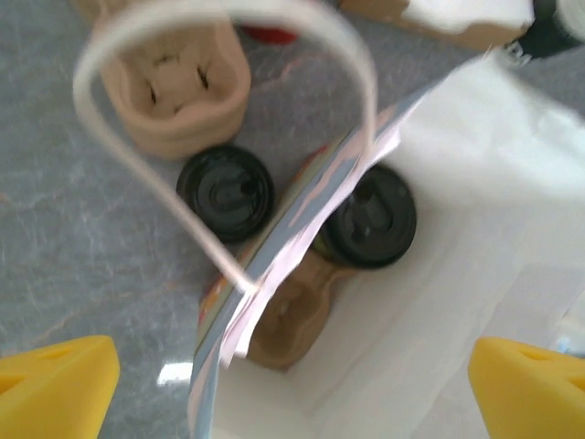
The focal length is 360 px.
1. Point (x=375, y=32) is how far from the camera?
~419 mm
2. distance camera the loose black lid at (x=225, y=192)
~343 mm
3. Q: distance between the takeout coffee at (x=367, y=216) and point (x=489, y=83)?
~138 mm
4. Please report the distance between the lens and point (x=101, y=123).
~357 mm
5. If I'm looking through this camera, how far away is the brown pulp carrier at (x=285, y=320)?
~382 mm
